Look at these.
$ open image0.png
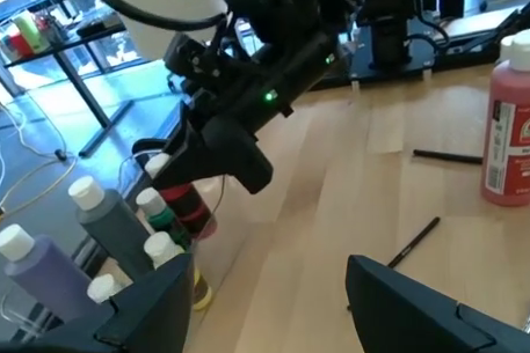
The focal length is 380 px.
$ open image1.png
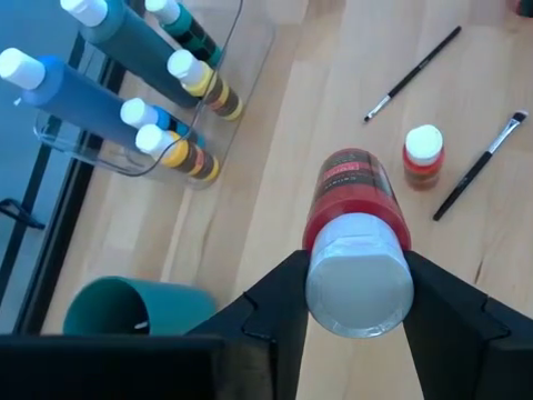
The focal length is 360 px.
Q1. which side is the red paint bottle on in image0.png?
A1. left

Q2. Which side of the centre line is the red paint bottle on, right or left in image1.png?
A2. right

